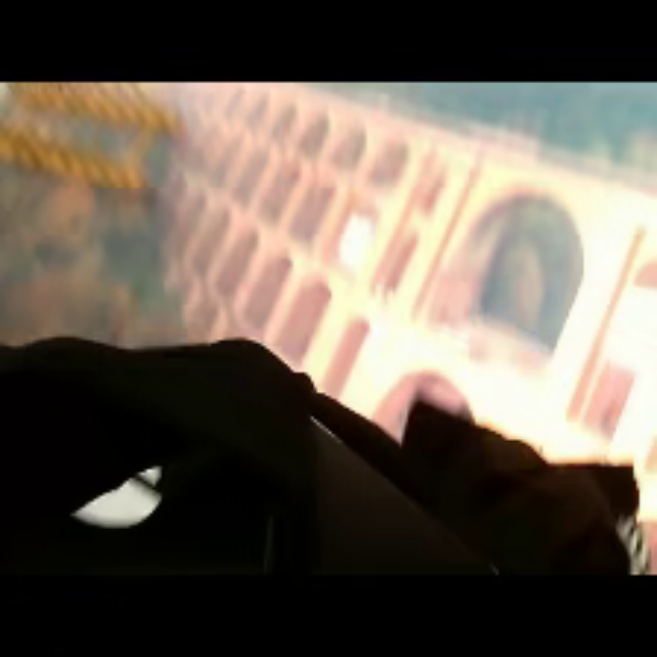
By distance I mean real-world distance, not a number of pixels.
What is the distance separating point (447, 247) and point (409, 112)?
0.184 metres

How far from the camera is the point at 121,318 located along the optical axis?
32.68 inches

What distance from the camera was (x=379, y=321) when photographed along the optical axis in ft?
2.230

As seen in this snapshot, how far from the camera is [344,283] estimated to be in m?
0.716

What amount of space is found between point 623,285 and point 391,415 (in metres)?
0.234

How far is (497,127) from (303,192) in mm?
221

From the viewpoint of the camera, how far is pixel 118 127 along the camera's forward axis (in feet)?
3.132

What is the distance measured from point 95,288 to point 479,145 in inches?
19.43

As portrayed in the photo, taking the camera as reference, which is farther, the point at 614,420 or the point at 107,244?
the point at 107,244

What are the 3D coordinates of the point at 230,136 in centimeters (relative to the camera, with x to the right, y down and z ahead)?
(-7.2, -29.5, 87.3)

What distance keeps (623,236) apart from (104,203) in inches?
25.06

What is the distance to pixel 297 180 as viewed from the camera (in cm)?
79.6

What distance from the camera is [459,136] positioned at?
715 mm

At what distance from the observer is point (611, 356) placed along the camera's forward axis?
1.907 ft

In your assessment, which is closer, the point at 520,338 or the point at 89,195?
the point at 520,338

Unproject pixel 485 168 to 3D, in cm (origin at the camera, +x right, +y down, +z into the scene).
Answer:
(20.5, -20.0, 68.9)

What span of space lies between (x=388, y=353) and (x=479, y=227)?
0.509 ft

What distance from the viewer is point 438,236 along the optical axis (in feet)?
2.253

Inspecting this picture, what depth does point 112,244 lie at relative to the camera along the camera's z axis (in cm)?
87.9

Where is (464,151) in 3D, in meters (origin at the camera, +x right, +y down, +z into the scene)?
(0.188, -0.223, 0.706)

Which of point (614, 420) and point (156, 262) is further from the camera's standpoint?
point (156, 262)
